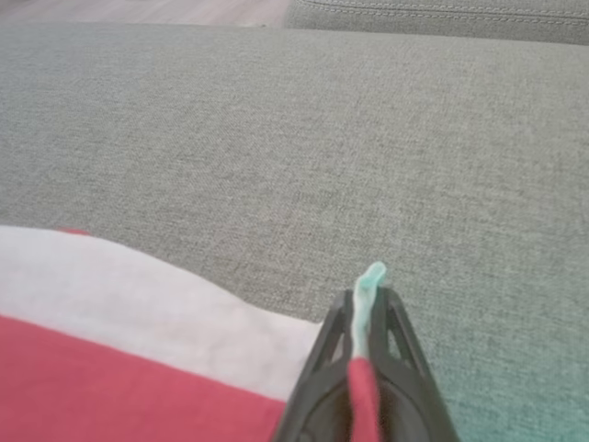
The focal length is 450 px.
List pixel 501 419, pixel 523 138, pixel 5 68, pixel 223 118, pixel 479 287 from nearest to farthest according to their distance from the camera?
pixel 501 419
pixel 479 287
pixel 523 138
pixel 223 118
pixel 5 68

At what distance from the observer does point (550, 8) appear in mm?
371

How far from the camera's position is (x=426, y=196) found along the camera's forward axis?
142mm

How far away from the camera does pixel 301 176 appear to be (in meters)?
0.158

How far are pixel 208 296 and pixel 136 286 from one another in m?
0.020

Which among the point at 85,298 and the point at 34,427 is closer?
the point at 34,427

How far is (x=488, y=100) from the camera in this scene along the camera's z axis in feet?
0.607

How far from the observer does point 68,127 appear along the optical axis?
210 mm

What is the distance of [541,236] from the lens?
0.402 ft

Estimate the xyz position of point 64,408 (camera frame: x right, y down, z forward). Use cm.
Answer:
(-5.1, 4.2, 10.5)

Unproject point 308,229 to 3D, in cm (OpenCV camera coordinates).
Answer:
(0.4, 0.3, 13.9)

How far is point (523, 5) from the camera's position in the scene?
0.380 m

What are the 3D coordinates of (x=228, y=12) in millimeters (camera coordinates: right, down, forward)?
(-192, -622, 1467)

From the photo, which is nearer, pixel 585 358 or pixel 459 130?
pixel 585 358

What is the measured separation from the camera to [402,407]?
0.066m

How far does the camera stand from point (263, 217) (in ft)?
0.478

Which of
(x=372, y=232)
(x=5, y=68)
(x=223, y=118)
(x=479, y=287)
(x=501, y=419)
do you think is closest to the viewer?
(x=501, y=419)

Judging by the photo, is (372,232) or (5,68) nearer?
(372,232)

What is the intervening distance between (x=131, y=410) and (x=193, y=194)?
7.7 centimetres

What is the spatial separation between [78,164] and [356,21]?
33.1 centimetres

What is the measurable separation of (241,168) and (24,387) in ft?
0.300

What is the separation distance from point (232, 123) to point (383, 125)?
0.061m

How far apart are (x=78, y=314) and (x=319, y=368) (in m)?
0.073
